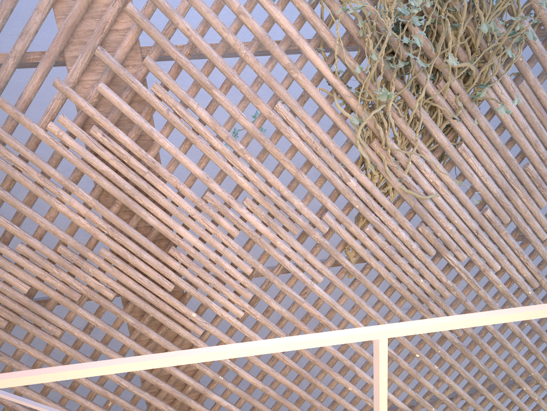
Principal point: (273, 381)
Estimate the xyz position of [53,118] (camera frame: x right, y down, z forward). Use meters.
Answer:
(-0.74, -0.88, 1.47)

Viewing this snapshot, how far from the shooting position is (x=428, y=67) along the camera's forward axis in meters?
1.63

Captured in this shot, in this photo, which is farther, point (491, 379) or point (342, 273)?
point (491, 379)

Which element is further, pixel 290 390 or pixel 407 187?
pixel 290 390

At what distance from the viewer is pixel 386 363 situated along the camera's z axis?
1.32ft

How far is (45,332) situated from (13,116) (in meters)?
0.71

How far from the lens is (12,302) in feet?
5.23

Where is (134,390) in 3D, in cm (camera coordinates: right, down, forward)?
(-57, 3, 181)

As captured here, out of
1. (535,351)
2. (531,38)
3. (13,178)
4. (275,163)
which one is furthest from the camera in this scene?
(275,163)

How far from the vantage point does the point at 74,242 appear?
1567 millimetres

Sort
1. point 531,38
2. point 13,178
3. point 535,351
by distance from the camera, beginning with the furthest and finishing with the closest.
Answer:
1. point 535,351
2. point 531,38
3. point 13,178

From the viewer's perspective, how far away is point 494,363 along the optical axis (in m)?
3.73

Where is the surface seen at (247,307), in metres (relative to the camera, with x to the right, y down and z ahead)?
(-0.11, -0.30, 1.79)

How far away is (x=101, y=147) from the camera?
148cm

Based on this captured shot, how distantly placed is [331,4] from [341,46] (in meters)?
0.13

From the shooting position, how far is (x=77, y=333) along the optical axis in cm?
168

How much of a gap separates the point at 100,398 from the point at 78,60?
244cm

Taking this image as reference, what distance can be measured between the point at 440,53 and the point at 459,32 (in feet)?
0.26

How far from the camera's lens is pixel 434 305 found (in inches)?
78.0

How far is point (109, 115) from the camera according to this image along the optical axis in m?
1.50

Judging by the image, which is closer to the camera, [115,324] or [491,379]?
[115,324]

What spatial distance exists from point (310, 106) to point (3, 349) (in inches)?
107

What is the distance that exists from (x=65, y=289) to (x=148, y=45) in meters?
1.95
